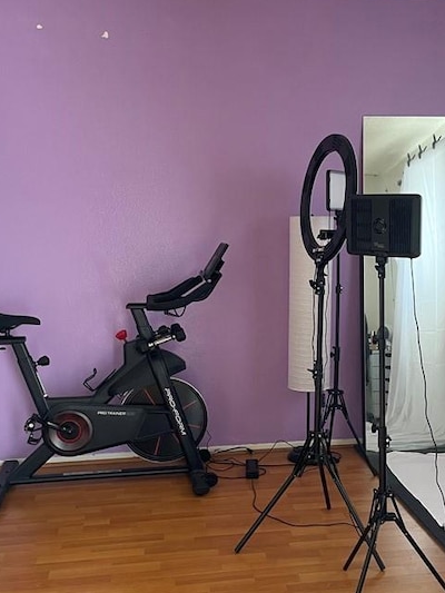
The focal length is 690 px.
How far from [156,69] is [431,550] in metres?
2.73

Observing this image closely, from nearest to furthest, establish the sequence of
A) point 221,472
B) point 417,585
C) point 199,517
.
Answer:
point 417,585 → point 199,517 → point 221,472

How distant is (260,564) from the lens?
2.68 metres

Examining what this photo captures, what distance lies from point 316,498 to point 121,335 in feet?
4.31

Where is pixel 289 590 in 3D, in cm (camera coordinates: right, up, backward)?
(25, -109, -249)

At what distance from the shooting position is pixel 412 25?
3.90 metres

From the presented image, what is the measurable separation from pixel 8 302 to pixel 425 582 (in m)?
2.51

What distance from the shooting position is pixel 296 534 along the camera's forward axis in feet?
9.61

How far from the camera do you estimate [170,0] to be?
12.3 feet

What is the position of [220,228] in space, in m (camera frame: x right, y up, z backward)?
(-0.01, 0.37, -3.89)

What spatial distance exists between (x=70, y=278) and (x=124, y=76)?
3.57 ft

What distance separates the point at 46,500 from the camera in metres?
3.42

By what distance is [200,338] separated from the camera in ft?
12.9

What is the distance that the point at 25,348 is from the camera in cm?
353

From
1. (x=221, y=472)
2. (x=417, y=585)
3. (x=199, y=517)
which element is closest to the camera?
(x=417, y=585)

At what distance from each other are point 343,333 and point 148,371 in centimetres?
117

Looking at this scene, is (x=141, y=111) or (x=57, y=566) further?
(x=141, y=111)

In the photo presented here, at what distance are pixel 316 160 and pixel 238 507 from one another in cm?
163

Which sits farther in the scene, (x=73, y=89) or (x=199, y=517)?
(x=73, y=89)

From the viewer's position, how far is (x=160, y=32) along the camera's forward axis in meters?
3.76

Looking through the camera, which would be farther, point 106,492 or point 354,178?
point 106,492

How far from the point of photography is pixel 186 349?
3921mm

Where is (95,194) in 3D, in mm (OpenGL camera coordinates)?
(-670, 534, -3783)
